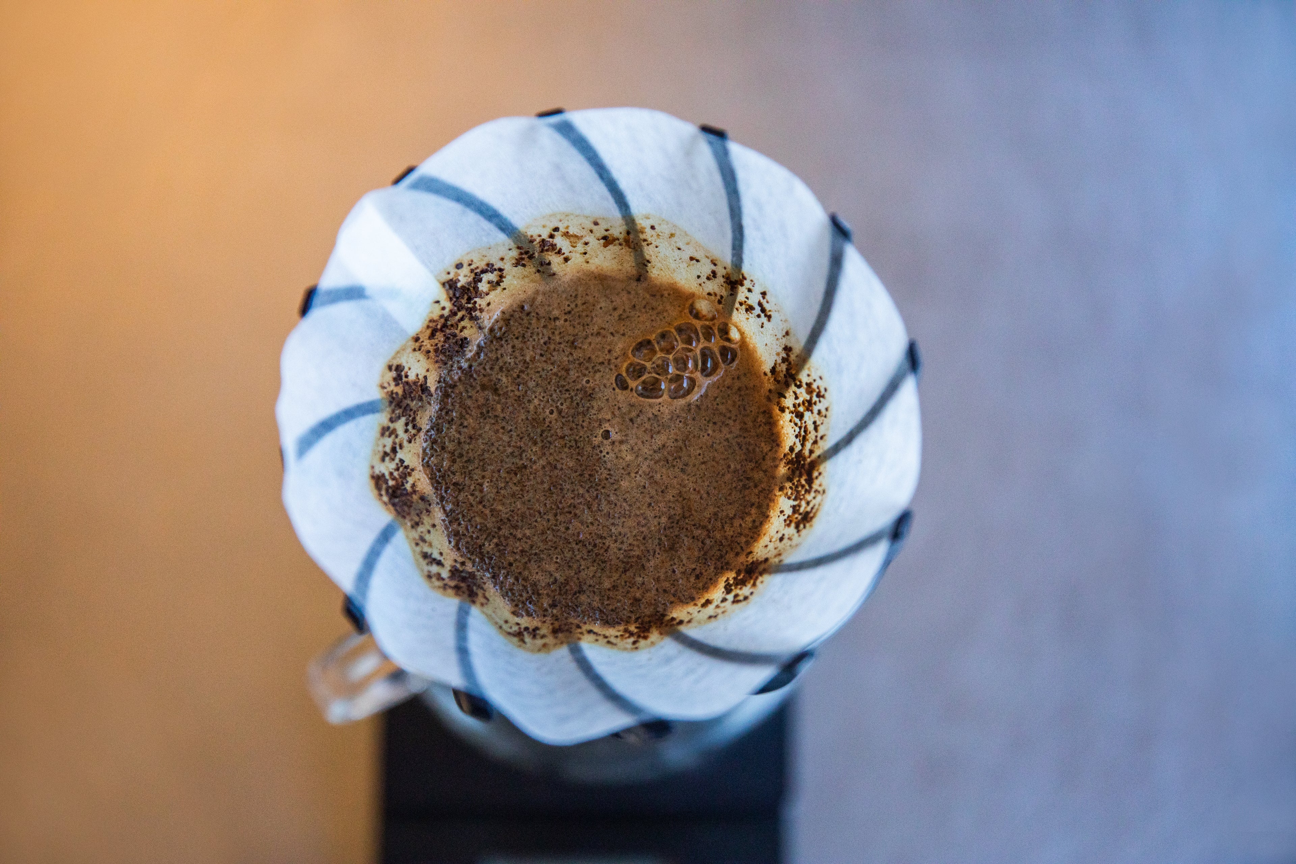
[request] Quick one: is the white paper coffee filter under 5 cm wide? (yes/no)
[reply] no
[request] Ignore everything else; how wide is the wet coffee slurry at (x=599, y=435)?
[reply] ~8.8 cm
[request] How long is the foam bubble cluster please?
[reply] ~2.8 cm
